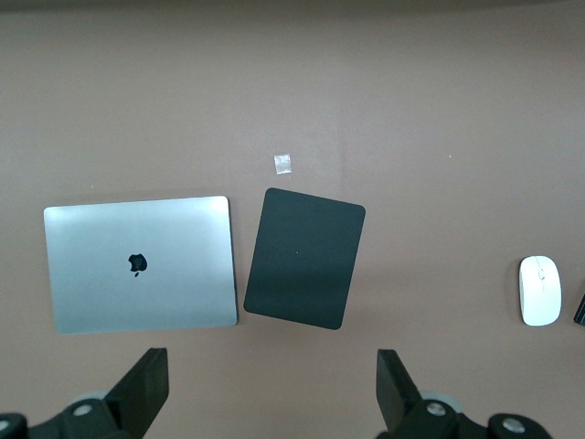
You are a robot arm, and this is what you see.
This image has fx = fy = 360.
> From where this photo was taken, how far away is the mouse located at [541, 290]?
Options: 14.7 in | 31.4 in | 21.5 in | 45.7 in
21.5 in
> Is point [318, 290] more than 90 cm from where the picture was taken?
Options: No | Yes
No
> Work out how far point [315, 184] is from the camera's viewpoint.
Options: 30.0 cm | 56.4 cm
56.4 cm
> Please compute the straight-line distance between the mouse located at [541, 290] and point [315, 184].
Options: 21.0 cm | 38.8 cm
38.8 cm
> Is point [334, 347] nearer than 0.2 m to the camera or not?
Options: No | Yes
No
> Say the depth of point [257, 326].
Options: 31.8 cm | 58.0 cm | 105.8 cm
58.0 cm
